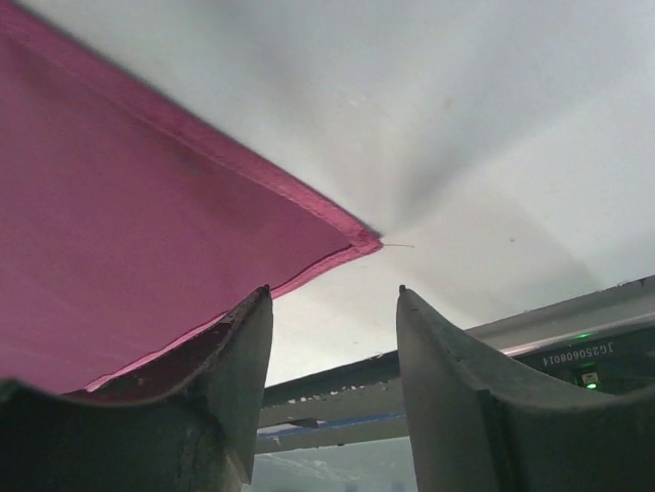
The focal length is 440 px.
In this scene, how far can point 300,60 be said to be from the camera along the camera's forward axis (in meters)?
0.10

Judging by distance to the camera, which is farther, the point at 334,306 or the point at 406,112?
the point at 334,306

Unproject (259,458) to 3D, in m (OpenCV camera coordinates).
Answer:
(-0.087, 0.272, 0.564)

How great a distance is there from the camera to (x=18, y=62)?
11.2 centimetres

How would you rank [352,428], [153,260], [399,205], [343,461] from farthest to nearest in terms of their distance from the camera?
1. [343,461]
2. [352,428]
3. [153,260]
4. [399,205]

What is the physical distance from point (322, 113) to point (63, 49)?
0.212 feet

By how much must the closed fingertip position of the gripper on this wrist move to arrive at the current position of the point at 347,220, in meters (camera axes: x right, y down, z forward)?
(0.005, -0.026, 0.002)

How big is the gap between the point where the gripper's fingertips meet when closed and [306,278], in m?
0.04

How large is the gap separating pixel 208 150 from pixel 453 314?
0.13 meters

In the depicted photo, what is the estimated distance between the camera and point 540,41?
95 millimetres

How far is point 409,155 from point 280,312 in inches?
4.62

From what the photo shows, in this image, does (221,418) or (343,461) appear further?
(343,461)

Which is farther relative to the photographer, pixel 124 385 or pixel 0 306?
pixel 0 306

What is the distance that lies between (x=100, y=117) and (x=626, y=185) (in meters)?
0.15

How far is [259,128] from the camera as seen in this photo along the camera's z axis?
123 mm

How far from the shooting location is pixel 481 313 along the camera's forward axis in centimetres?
20.1

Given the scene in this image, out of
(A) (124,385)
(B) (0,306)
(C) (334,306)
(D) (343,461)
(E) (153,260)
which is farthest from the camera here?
(D) (343,461)

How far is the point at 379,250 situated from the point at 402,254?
0.01 meters

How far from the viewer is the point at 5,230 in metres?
0.18

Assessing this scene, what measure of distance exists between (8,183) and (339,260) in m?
0.12

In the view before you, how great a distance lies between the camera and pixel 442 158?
0.412 feet

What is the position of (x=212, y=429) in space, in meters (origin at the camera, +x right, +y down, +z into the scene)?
(-0.020, 0.032, 0.077)

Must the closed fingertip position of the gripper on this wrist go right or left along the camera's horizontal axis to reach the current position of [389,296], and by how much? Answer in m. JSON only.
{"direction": "right", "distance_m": 0.025}

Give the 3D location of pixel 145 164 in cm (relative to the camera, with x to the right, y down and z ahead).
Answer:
(-5.6, -2.5, 13.8)

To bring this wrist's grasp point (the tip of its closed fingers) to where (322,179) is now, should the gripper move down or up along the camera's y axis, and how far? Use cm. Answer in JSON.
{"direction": "up", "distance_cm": 3.8}

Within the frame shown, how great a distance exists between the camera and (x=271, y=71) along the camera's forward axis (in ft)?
0.35

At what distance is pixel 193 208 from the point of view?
15.5 cm
